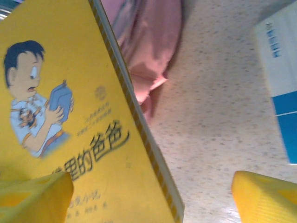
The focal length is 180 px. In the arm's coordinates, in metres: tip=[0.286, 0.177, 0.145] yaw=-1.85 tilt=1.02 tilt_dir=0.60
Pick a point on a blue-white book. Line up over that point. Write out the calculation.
Blue-white book: pixel (283, 83)
Spot straight below the gripper: (260, 157)
Error right in the picture ~ 0.025 m
Error up in the picture ~ 0.068 m
Picture right, in the arm's axes = (cos(yaw), sin(yaw)) = (cos(-1.85), sin(-1.85)) = (-0.276, -0.961)
Picture up, in the arm's axes = (-sin(yaw), cos(yaw)) = (0.961, -0.276)
Move = error right * picture right + error up * picture up = 0.025 * (-0.276, -0.961) + 0.068 * (0.961, -0.276) = (0.058, -0.043) m
Target = tip + move = (0.286, 0.177) + (0.058, -0.043) = (0.344, 0.134) m
Distance to move = sqrt(0.058**2 + (-0.043)**2) = 0.072 m
Lined up before moving (within 0.02 m)? 0.072 >= 0.02, so no
